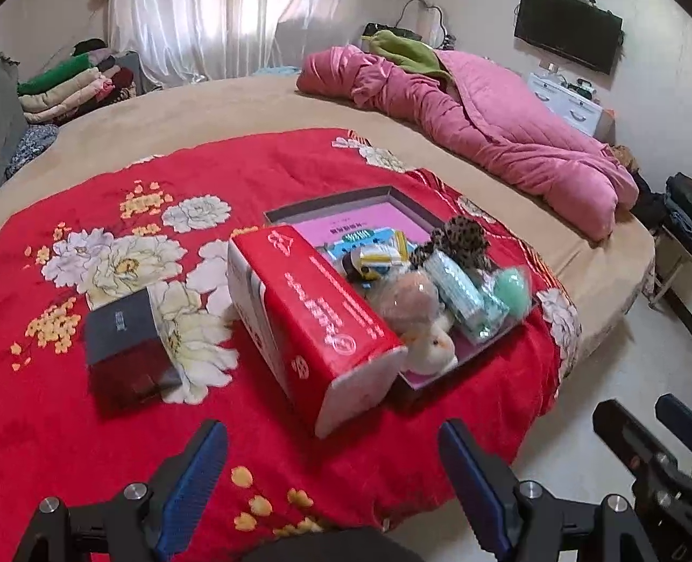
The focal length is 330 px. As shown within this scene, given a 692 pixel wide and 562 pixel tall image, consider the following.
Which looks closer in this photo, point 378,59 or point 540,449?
point 540,449

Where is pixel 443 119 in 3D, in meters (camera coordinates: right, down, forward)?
(0.278, -0.476, 0.849)

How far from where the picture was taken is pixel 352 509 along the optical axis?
22.4 cm

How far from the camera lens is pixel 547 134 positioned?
2.453 ft

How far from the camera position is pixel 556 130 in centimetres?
75.7

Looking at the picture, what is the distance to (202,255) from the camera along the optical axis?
0.40 meters

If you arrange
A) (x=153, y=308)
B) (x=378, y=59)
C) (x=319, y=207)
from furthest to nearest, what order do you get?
(x=378, y=59), (x=319, y=207), (x=153, y=308)

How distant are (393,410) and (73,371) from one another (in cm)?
33.9

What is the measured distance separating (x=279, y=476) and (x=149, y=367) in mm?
149

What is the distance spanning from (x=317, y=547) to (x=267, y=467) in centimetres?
7.9

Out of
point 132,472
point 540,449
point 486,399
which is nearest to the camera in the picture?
point 132,472

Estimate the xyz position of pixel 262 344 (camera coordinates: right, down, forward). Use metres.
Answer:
(-0.073, 0.055, 0.279)

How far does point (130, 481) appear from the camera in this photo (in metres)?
0.20

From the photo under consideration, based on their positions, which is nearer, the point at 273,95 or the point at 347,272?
the point at 347,272

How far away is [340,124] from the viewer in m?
0.90

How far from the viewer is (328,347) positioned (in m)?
0.22

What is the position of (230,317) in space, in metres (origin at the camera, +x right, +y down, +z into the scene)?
(-0.122, 0.036, 0.332)

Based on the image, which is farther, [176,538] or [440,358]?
[440,358]

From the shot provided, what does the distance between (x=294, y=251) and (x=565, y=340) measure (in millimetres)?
388

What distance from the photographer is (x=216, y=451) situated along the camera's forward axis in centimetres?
9.9

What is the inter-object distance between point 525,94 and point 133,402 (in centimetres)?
129.4

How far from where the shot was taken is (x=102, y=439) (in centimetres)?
21.7

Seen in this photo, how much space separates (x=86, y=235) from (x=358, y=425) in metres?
0.52
